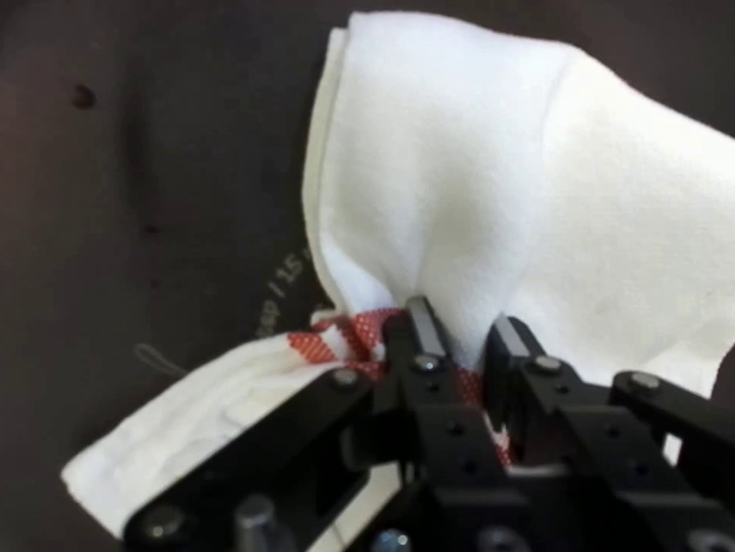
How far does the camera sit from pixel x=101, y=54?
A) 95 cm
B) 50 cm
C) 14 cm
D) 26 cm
C

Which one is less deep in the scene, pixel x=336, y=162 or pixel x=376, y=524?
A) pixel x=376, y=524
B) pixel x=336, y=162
A

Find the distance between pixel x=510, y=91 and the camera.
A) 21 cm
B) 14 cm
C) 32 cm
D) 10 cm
B

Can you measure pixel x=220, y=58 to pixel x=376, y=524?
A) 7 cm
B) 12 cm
B

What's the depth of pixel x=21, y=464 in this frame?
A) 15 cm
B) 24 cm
A

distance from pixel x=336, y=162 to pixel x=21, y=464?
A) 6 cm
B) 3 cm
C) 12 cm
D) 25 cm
C

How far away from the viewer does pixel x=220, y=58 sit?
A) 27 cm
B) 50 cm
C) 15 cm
C

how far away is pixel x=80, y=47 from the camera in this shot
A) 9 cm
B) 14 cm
B

